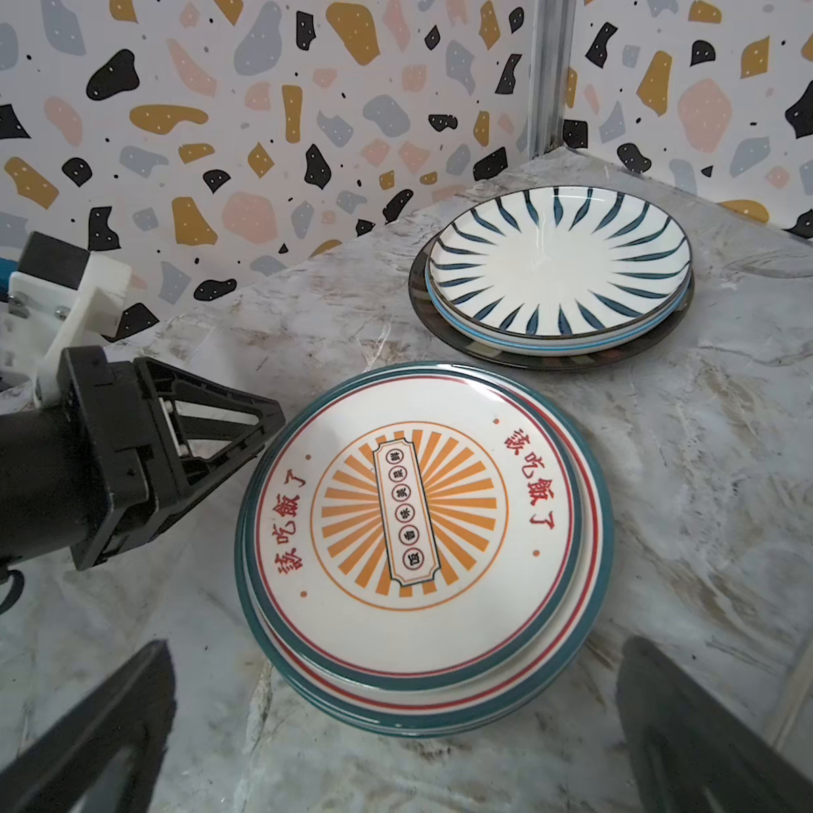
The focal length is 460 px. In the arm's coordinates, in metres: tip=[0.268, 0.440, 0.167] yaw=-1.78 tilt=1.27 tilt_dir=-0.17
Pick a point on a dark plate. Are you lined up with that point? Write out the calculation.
Dark plate: pixel (532, 356)
Where the gripper would land if lowered straight down: (440, 785)
Offset right in the image ≈ 0.085 m
Offset up in the image ≈ 0.220 m
Image right, in the arm's axes = (cos(yaw), sin(yaw)) = (cos(-1.78), sin(-1.78)) = (-0.208, -0.978)
Image up, in the arm's axes = (-sin(yaw), cos(yaw)) = (0.978, -0.208)
Move = offset right · image right + offset up · image up = 0.085 · (-0.208, -0.978) + 0.220 · (0.978, -0.208) = (0.197, -0.129) m
New position = tip + move = (0.268, 0.440) + (0.197, -0.129) = (0.465, 0.311) m
Distance to move = √(0.197² + (-0.129)²) = 0.235 m
Lined up (within 0.02 m)? 0.235 ≥ 0.02, so no
